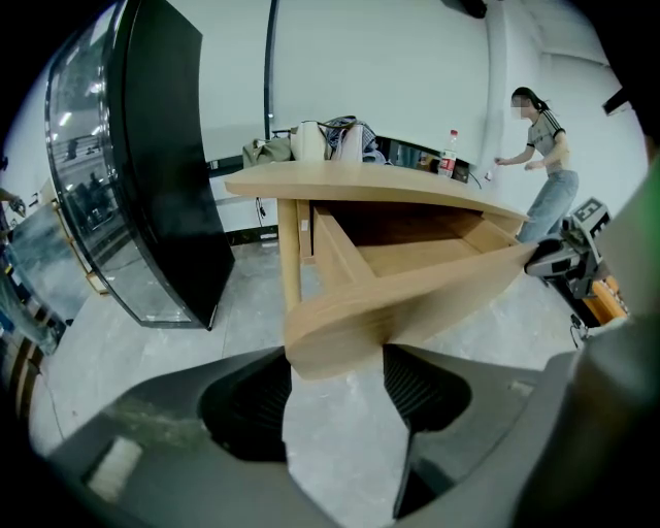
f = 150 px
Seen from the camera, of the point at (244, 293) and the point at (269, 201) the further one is the point at (269, 201).
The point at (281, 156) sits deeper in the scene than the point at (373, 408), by 33 cm.
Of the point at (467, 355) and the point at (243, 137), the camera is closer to the point at (467, 355).
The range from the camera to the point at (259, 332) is 46 cm.
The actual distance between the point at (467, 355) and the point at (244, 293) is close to 89 cm.
